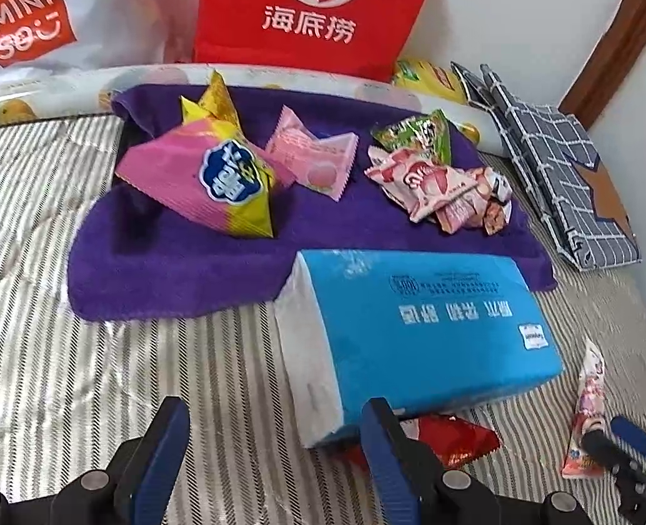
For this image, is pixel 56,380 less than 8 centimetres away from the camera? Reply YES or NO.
NO
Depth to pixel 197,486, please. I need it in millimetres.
149 millimetres
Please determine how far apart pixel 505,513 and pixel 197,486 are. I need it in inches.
5.5 inches
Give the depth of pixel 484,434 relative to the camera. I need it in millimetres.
156 millimetres
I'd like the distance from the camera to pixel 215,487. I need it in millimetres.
152 millimetres
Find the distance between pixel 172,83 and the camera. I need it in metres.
0.297 metres
